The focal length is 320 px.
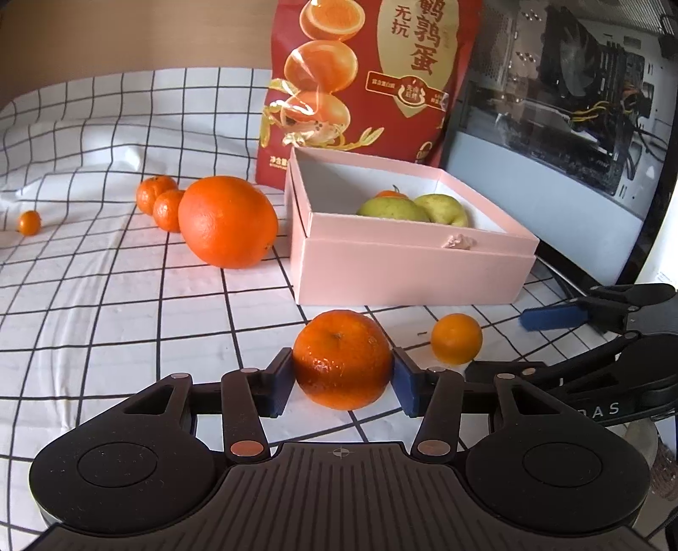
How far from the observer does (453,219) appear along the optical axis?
0.29 metres

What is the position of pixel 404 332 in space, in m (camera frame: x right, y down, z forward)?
(0.045, 0.036, 0.214)

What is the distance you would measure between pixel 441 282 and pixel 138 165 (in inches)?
13.85

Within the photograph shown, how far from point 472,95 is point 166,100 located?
472 millimetres

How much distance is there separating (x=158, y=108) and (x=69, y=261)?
26.1cm

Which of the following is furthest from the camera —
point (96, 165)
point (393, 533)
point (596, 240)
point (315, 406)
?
point (96, 165)

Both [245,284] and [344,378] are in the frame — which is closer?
[344,378]

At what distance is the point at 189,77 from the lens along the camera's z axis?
33.3 centimetres

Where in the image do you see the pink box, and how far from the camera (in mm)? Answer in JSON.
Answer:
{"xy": [407, 271], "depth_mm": 218}

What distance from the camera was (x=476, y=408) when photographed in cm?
8.6

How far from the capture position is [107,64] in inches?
10.60

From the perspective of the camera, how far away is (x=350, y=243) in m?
0.20

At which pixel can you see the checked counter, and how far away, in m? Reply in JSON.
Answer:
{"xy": [106, 305], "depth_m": 0.178}

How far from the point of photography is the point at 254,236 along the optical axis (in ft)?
0.71

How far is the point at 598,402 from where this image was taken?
9.7cm

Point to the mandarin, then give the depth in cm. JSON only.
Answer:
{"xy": [342, 359], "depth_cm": 12.7}

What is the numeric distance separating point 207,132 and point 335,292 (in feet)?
1.07

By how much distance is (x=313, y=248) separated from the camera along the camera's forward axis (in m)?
0.19

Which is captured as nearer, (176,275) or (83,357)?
(83,357)

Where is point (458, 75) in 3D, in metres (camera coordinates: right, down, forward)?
(0.167, -0.287, 0.356)
